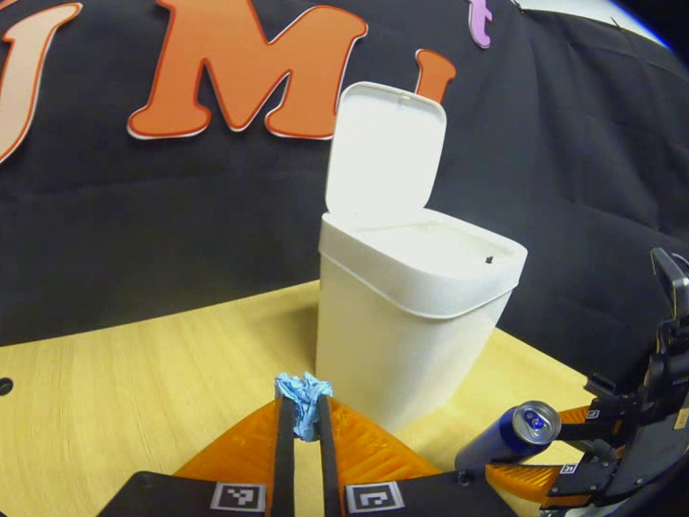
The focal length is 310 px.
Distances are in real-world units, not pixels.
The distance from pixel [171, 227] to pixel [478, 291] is 42 cm.
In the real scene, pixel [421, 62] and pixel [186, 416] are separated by 88 cm, point to point.
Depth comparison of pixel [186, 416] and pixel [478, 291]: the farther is pixel [186, 416].
